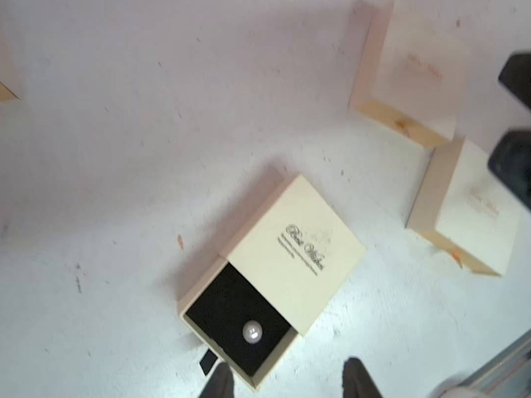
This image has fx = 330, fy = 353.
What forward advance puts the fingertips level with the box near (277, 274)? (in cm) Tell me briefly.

Approx. 12.1 cm.

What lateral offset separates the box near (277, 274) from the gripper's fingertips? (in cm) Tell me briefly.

Roughly 0.4 cm left for the box near (277, 274).

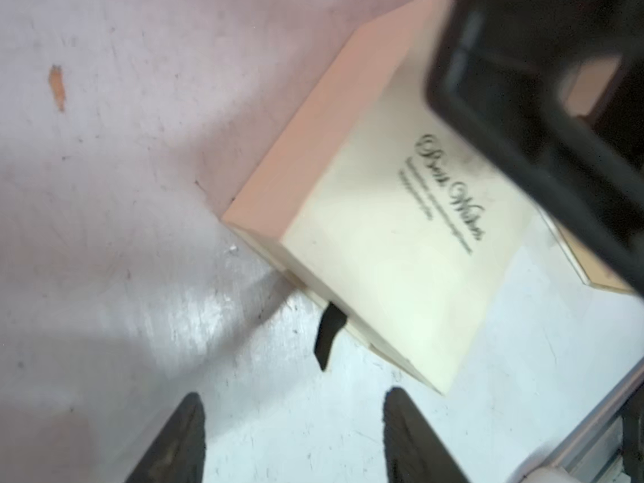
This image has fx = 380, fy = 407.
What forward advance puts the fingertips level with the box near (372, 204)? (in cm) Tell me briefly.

Approx. 2.1 cm.

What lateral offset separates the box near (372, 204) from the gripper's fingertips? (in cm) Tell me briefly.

Roughly 2.0 cm right for the box near (372, 204).

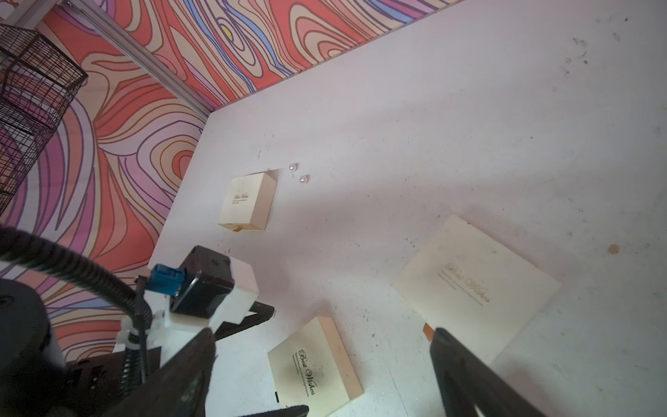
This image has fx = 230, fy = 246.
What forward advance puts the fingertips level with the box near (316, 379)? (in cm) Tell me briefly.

Approx. 8.2 cm.

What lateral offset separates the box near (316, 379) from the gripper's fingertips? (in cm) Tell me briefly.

Roughly 0.7 cm left for the box near (316, 379).

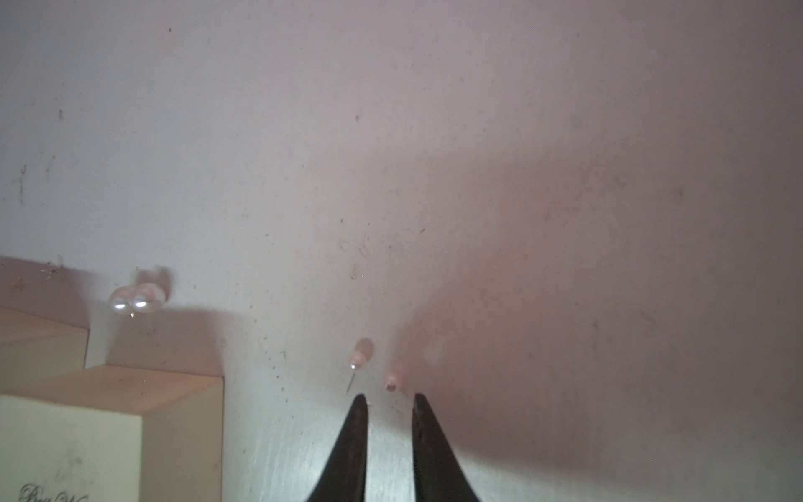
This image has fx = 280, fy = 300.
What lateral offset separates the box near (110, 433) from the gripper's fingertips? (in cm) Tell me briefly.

Roughly 9.8 cm left for the box near (110, 433).

